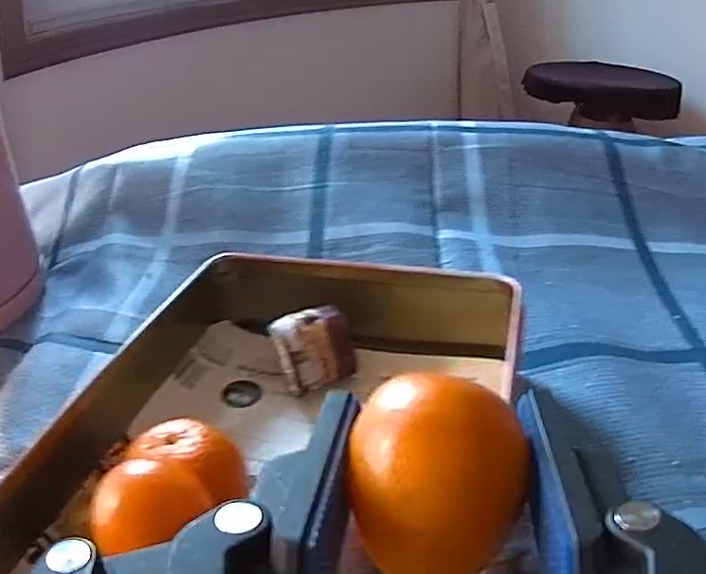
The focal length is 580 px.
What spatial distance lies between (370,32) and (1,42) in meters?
1.233

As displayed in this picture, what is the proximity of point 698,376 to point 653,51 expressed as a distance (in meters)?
2.362

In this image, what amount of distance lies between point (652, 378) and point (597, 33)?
7.901ft

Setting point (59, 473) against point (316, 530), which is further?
point (59, 473)

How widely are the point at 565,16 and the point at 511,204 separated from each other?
2.308 m

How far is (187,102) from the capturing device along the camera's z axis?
1291mm

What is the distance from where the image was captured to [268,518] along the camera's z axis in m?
0.082

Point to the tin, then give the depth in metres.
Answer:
(361, 281), 0.267 metres

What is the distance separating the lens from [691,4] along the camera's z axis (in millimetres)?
1874

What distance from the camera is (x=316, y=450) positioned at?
0.098 metres

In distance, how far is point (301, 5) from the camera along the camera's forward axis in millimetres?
1495

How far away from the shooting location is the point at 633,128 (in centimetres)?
189.4

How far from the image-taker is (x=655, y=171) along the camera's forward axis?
1.216ft

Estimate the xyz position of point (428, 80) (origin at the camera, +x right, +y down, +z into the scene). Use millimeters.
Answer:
(285, -812, 2164)

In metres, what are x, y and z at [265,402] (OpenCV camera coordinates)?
(-0.040, 0.052, 0.255)

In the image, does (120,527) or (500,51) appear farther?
(500,51)

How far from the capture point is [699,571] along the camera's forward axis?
0.060 metres

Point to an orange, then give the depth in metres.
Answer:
(437,480), 0.089 metres

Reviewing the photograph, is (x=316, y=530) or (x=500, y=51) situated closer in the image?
(x=316, y=530)
